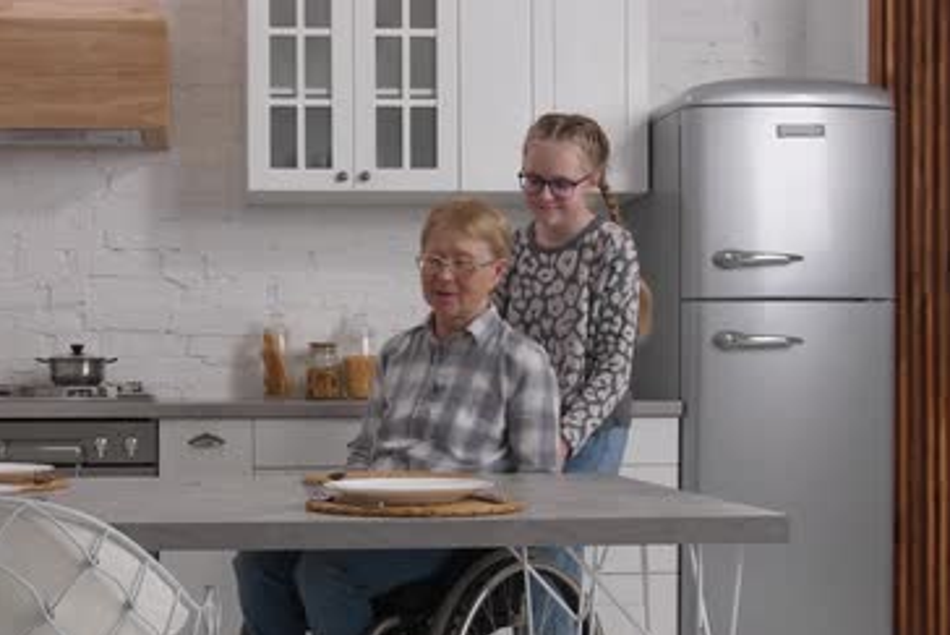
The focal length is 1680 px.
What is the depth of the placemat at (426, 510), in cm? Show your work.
Opposite edges: (306, 509), (521, 508)
True size: about 29.6 cm
Size in the image = sqrt((521 - 306)^2 + (509 - 508)^2) = 215 px
Distance from the camera = focal length * true size / size in the image = 1680 * 29.6 / 215 = 231.3 cm
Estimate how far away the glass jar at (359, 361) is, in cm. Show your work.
Opposite edges: (359, 314), (359, 399)
True size: about 24.7 cm
Size in the image = 399 - 314 = 85 px
Distance from the camera = focal length * true size / size in the image = 1680 * 24.7 / 85 = 488.2 cm
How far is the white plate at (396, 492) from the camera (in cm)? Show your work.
Opposite edges: (321, 490), (492, 490)
True size: about 24.2 cm
Size in the image = 492 - 321 = 171 px
Distance from the camera = focal length * true size / size in the image = 1680 * 24.2 / 171 = 237.8 cm
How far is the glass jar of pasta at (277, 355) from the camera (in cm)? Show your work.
Opposite edges: (271, 313), (277, 398)
True size: about 24.8 cm
Size in the image = sqrt((277 - 271)^2 + (398 - 313)^2) = 85 px
Distance from the camera = focal length * true size / size in the image = 1680 * 24.8 / 85 = 490.2 cm
